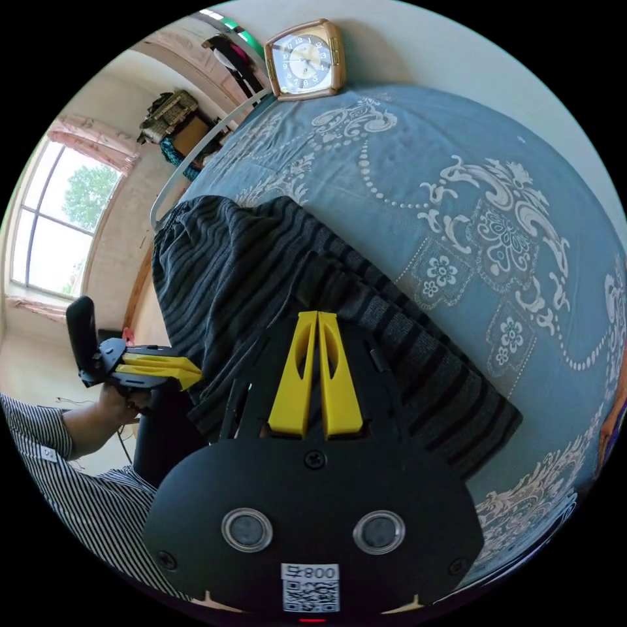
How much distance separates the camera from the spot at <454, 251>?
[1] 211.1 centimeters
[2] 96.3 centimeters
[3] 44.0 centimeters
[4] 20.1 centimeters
4

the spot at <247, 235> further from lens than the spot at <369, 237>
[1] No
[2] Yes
2

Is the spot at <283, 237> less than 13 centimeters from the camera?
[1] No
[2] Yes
1

